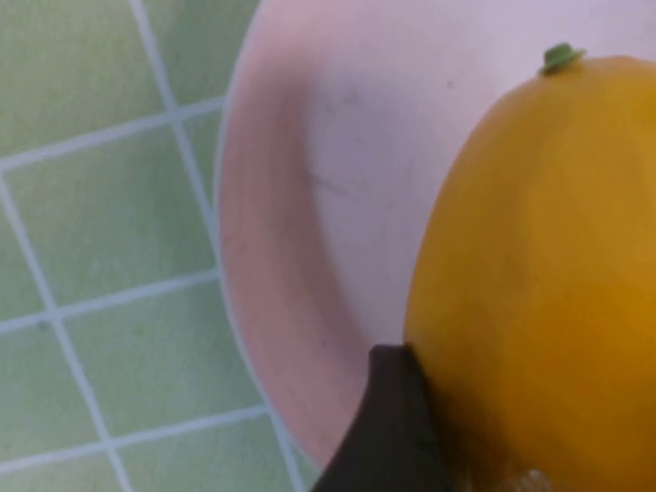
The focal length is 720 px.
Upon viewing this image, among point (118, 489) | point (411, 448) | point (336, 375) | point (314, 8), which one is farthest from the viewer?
point (118, 489)

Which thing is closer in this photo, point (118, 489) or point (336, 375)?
point (336, 375)

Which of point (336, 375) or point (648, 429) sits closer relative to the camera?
point (648, 429)

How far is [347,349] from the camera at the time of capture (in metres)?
0.181

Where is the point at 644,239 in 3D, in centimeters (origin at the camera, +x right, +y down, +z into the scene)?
(3.9, -0.1, 8.9)

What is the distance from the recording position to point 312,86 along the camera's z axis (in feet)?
0.537

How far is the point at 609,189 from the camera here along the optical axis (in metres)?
0.092

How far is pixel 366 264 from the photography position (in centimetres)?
17.7

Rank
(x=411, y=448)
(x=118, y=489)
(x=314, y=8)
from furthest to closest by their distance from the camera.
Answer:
(x=118, y=489), (x=314, y=8), (x=411, y=448)

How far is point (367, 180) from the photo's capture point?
171 mm

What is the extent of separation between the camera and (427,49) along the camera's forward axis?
16.0cm

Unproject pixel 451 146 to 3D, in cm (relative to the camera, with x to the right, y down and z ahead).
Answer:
(2.8, -2.3, 16.6)

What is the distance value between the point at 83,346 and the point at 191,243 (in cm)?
4.4

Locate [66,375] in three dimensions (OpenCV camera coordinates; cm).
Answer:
(-7.1, 3.6, 19.9)

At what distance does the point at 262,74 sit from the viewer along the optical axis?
154mm

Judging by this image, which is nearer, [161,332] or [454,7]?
[454,7]

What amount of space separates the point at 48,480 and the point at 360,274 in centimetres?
11.2

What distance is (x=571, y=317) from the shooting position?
0.296 feet

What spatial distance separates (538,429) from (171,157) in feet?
0.384

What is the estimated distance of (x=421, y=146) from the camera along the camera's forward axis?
0.547ft

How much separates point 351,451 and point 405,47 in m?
0.107

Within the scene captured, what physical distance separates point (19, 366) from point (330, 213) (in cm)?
9.8

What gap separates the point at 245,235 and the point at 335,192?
0.94 inches
